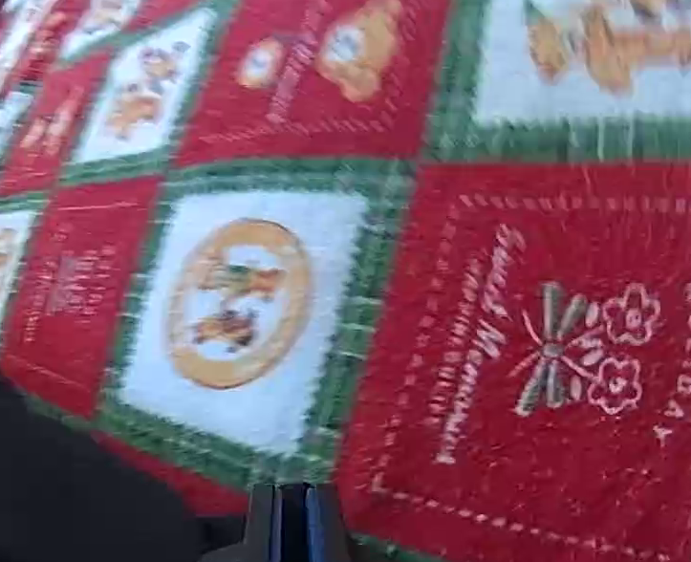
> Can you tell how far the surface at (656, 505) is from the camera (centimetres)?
Relative to the camera, the surface at (656, 505) sits at a depth of 9.4 centimetres.
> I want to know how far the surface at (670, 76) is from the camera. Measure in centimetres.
The range from the camera to the surface at (670, 76) is 12.2 centimetres.
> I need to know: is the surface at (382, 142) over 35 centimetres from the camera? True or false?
False
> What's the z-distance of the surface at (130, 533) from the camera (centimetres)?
The depth of the surface at (130, 533) is 14.7 centimetres.
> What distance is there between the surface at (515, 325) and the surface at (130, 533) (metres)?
The real-world distance between the surface at (515, 325) and the surface at (130, 533) is approximately 0.118 metres.
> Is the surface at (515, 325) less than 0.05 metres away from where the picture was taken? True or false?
False
